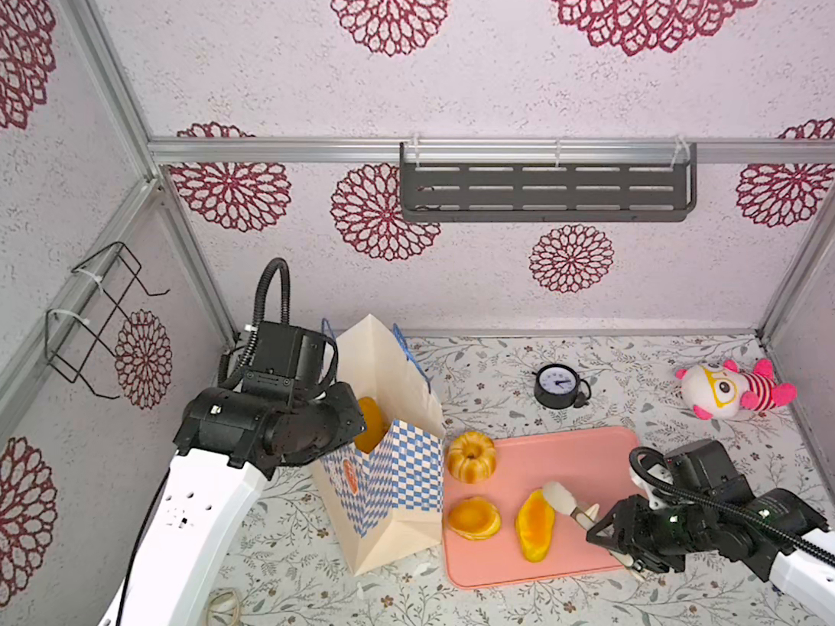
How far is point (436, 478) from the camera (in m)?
0.80
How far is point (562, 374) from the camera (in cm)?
113.5
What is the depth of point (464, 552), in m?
0.91
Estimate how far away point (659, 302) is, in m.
1.24
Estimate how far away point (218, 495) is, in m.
0.44
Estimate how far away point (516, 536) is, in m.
0.92
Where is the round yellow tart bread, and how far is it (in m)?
(475, 518), 0.907 m
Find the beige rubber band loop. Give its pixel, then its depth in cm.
(219, 591), 85.6 cm
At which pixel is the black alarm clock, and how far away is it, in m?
(557, 386), 1.115 m
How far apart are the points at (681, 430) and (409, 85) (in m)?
0.77
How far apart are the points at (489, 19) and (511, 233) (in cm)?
37.2
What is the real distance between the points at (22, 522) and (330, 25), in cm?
78.5
